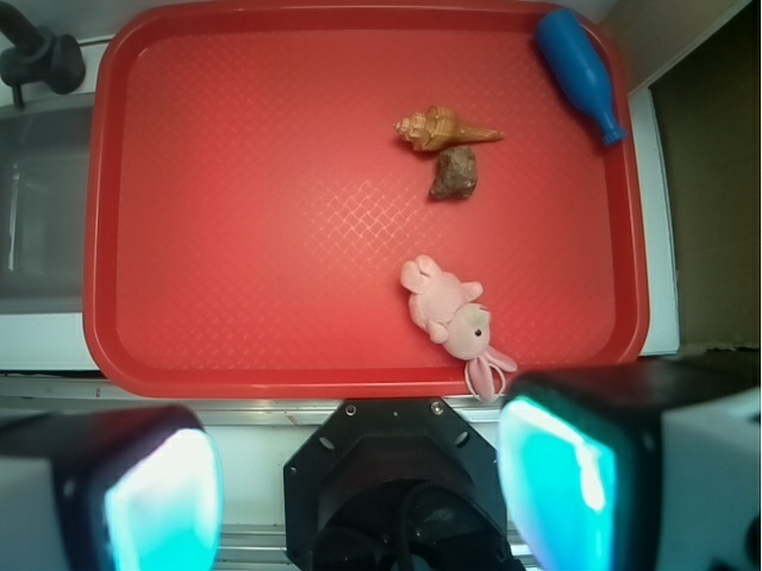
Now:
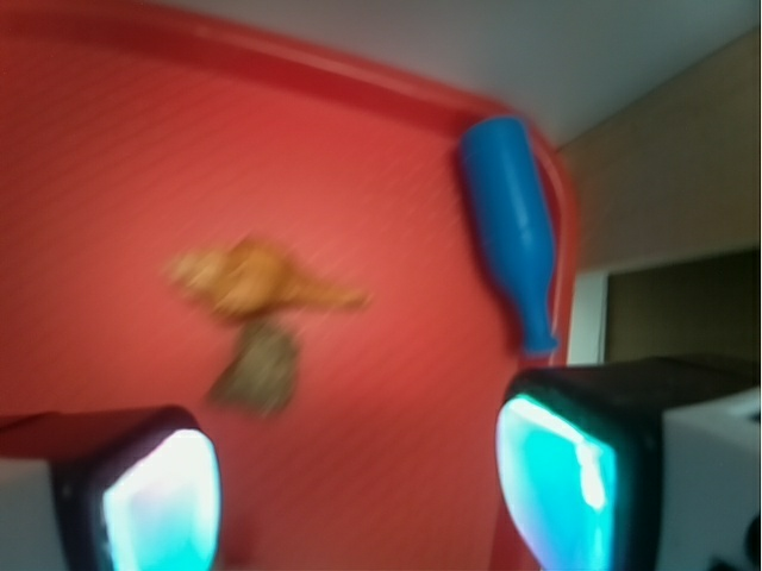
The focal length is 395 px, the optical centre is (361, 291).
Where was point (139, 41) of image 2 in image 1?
[340, 21]
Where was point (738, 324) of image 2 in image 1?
[729, 89]
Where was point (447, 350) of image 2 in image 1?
[555, 157]
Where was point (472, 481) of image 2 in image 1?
[589, 232]
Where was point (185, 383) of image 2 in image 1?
[413, 195]
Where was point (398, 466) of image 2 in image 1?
[541, 227]
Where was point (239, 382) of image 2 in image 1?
[449, 175]
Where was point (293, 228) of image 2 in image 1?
[449, 104]
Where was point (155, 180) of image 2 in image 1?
[370, 93]
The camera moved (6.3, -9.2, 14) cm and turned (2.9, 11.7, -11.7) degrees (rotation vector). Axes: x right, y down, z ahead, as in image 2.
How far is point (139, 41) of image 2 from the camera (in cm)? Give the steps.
In image 1: (340, 21)
Lens distortion: too large to triangulate
Depth by eye ≈ 16.4 cm
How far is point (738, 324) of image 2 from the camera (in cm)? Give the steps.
In image 1: (729, 89)
Lens distortion: too large to triangulate
Depth by eye ≈ 15.2 cm
